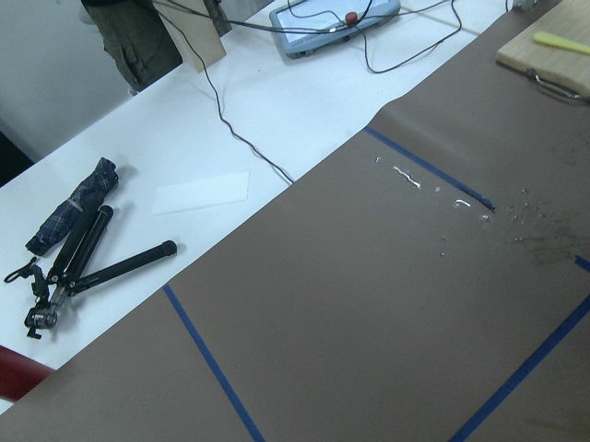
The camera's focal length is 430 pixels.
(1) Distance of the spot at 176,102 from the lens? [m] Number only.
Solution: 1.093
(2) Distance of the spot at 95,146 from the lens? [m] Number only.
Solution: 1.080
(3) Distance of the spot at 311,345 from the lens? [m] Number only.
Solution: 0.521
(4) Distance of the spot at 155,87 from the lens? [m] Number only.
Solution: 1.160
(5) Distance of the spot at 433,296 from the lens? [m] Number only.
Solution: 0.514
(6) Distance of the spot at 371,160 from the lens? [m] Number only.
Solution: 0.664
